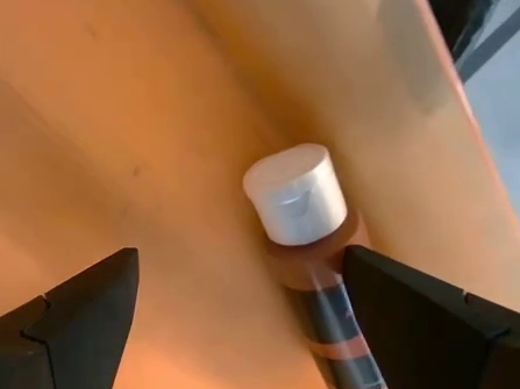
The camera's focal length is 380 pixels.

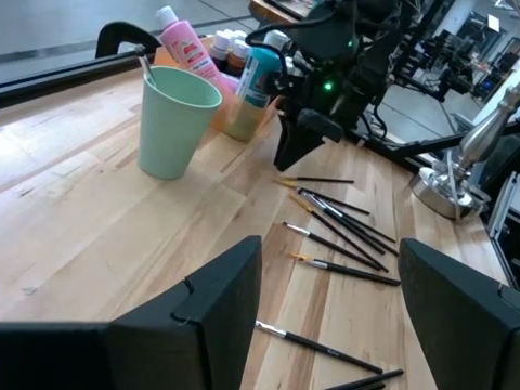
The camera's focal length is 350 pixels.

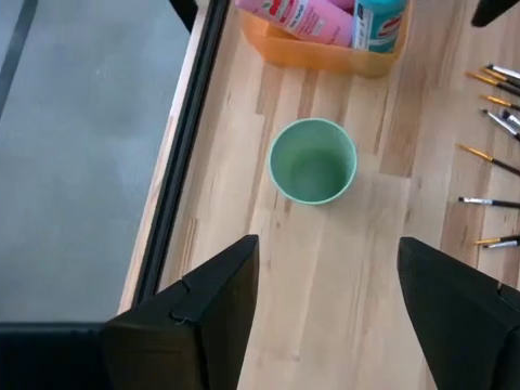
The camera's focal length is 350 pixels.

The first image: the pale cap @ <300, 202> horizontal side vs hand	right
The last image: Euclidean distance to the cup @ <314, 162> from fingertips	12.3 in
